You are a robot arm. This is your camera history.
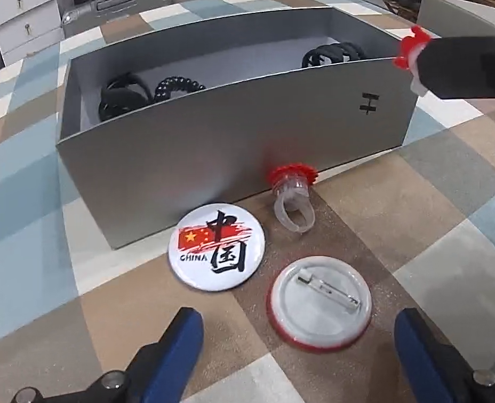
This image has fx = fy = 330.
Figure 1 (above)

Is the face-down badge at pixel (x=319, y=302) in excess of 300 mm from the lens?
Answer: No.
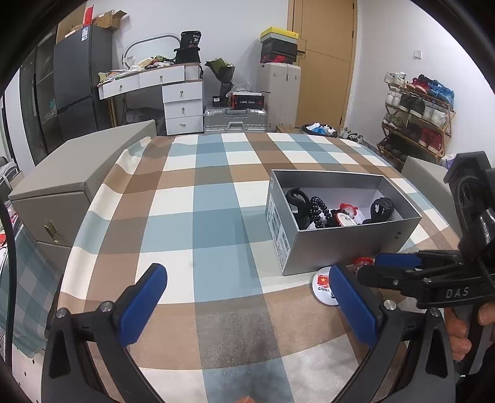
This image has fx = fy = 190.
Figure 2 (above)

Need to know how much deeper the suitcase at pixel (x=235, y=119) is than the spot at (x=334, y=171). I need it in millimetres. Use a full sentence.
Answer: In this image, the suitcase at pixel (x=235, y=119) is behind the spot at (x=334, y=171) by roughly 1061 mm.
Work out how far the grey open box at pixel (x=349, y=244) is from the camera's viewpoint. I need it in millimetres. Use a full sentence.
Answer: The range from the camera to the grey open box at pixel (x=349, y=244) is 162 mm.
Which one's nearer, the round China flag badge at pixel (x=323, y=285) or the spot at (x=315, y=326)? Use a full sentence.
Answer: Of the round China flag badge at pixel (x=323, y=285) and the spot at (x=315, y=326), the shallower in depth is the spot at (x=315, y=326).
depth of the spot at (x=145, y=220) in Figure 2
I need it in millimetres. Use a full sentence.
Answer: Relative to the camera, the spot at (x=145, y=220) in Figure 2 sits at a depth of 226 mm.
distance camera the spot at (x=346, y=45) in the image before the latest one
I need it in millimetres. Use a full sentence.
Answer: Measured from the camera, the spot at (x=346, y=45) in the image before the latest one is 189 mm away.
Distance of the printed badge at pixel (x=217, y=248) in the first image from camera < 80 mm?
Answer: No.
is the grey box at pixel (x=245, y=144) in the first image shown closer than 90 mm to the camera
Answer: No.
